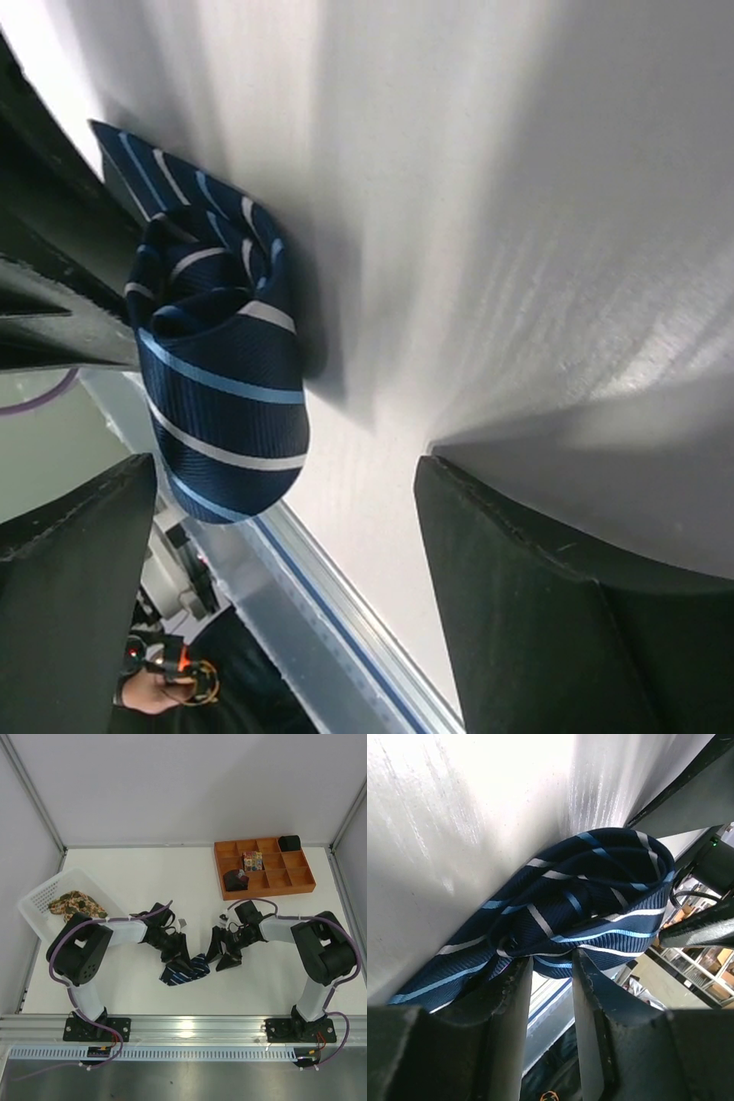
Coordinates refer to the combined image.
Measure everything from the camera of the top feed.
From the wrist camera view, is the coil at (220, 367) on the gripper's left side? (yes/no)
yes
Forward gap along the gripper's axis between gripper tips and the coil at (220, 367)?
~1.1 centimetres
